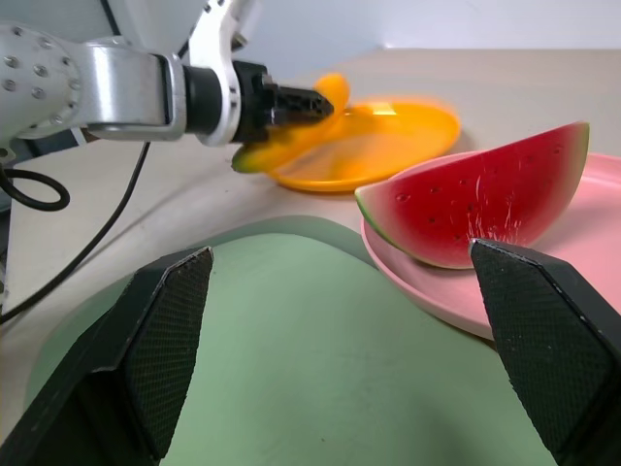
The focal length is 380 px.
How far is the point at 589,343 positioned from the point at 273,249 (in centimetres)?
22.5

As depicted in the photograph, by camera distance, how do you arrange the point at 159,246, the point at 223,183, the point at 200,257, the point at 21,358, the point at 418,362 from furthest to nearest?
1. the point at 223,183
2. the point at 159,246
3. the point at 21,358
4. the point at 418,362
5. the point at 200,257

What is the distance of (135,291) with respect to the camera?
0.071 m

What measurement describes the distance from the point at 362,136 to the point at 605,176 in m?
0.232

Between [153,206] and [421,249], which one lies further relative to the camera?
[153,206]

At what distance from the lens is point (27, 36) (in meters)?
0.202

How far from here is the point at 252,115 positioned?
288mm

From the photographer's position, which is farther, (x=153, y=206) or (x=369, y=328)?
(x=153, y=206)

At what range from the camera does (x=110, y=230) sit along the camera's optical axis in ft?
1.176

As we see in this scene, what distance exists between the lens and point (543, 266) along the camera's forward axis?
7.4 centimetres

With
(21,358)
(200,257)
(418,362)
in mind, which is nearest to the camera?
(200,257)

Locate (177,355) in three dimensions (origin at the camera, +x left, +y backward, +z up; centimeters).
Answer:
(2.6, -7.7, -2.5)

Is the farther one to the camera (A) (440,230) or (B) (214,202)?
(B) (214,202)

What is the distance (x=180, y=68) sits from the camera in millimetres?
253

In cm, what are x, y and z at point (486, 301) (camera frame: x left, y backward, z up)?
(-4.5, -9.6, -1.8)

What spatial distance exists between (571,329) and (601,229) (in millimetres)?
207

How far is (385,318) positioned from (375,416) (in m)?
0.055

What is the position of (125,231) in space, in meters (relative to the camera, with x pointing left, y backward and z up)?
(0.165, -0.350, 0.000)

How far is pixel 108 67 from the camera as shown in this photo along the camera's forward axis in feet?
0.742

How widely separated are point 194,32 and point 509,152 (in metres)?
0.238

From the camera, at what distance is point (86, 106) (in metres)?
0.227

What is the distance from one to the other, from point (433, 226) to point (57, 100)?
218mm

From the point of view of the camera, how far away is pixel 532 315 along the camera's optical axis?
7.6cm
